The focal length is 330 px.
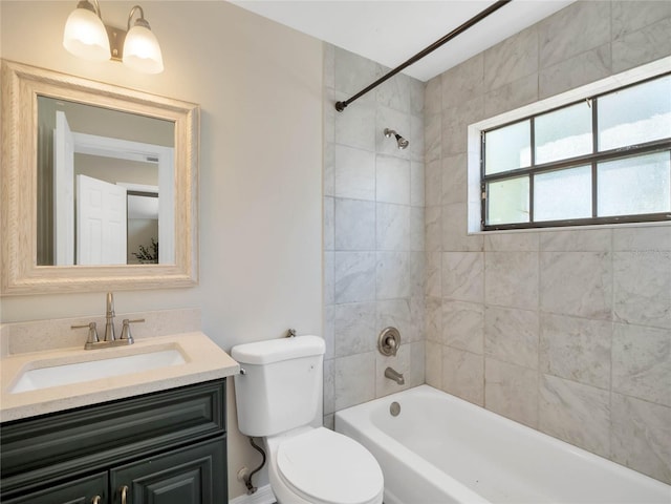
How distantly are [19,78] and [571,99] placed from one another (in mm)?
2505

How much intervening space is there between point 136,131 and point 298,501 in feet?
5.33

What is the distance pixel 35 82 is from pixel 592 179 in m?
2.54

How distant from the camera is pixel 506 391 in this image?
1.95 metres

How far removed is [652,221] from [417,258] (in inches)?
49.1

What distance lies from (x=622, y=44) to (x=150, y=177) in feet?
7.32

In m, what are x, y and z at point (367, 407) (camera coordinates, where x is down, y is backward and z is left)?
(0.97, -2.04, -0.20)

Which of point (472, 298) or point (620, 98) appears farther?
point (472, 298)

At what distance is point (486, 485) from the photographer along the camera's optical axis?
70.3 inches

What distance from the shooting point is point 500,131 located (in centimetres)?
216

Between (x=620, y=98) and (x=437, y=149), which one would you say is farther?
(x=437, y=149)

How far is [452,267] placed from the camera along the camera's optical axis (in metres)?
2.25

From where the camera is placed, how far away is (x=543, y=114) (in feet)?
6.32

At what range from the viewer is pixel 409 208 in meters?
2.34

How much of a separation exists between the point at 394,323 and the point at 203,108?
1715 millimetres

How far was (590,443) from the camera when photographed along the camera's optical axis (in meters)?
1.61

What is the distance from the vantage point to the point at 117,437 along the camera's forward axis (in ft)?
3.09

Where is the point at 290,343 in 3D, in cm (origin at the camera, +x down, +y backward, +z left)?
(46, -164, 22)

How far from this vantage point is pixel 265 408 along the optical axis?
1.53 m

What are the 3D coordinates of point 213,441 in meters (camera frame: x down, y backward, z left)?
(0.63, -1.08, 0.40)
